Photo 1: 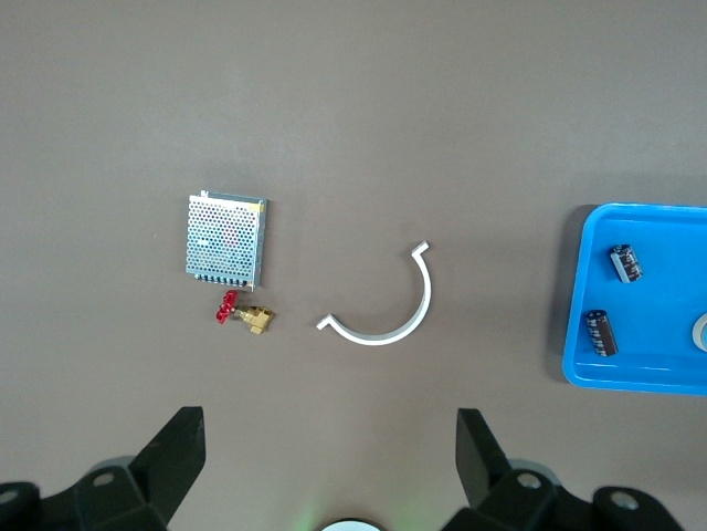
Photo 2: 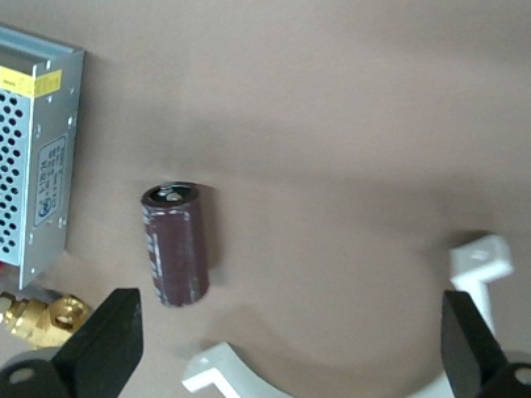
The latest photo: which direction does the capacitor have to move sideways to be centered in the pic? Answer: right
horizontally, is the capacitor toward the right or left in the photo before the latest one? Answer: right
